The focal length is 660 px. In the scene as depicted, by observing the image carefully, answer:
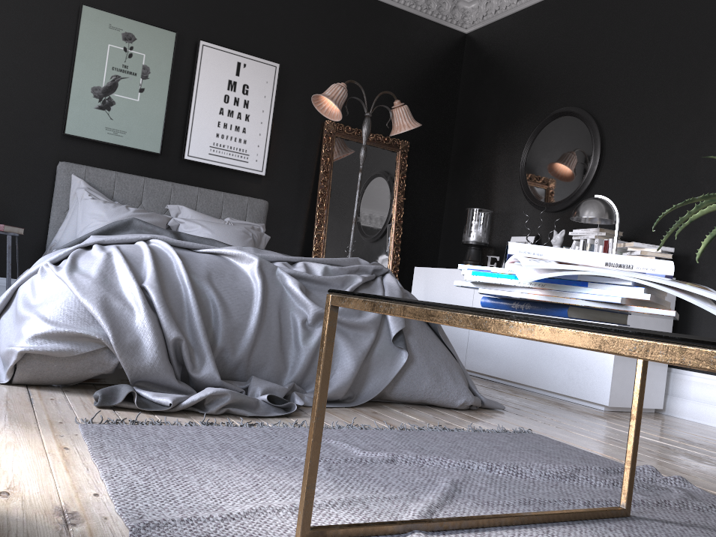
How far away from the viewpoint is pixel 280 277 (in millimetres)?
3423

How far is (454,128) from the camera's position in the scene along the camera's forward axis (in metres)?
7.28

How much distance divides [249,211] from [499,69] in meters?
2.93

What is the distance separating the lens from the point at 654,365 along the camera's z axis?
4.53m

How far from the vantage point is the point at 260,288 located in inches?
129

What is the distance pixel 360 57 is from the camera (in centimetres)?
667

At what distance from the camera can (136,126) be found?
558 centimetres

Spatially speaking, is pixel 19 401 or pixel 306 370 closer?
pixel 19 401

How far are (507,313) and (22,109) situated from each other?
526cm

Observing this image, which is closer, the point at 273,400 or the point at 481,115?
the point at 273,400

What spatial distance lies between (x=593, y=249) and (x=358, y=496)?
3728mm

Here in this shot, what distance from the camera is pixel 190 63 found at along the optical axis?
230 inches

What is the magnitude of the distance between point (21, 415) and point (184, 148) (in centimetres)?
387

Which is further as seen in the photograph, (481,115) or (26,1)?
(481,115)

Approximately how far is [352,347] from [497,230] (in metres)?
3.46

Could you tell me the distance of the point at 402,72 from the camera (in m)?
6.92

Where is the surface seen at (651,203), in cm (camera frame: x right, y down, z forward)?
(219, -48, 501)

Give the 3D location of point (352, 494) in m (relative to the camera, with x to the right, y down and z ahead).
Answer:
(-0.01, 0.63, 1.84)

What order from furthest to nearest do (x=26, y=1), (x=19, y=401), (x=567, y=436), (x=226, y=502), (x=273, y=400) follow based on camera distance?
1. (x=26, y=1)
2. (x=567, y=436)
3. (x=273, y=400)
4. (x=19, y=401)
5. (x=226, y=502)

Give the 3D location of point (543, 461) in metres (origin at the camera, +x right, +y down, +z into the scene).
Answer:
(0.72, 0.75, 2.59)

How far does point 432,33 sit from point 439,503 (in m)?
6.14

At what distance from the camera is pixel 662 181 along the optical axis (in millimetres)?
4953

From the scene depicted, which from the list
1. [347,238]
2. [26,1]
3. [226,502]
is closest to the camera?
[226,502]
